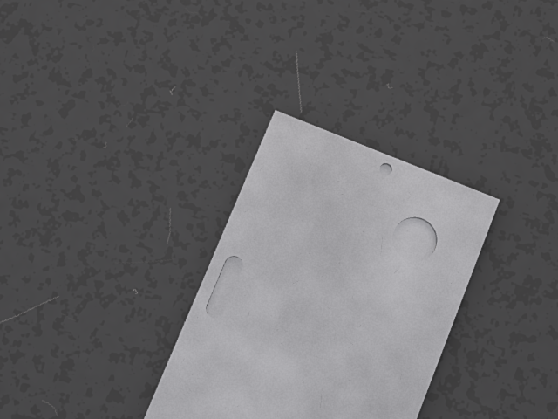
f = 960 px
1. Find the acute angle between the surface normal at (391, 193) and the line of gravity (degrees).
Roughly 0°
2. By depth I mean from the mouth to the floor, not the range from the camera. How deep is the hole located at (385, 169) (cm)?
Roughly 0.3 cm
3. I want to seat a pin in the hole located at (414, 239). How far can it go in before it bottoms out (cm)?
Roughly 0.4 cm
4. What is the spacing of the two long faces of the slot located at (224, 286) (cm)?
Roughly 1.0 cm
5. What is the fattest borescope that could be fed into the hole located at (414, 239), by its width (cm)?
Roughly 2.5 cm
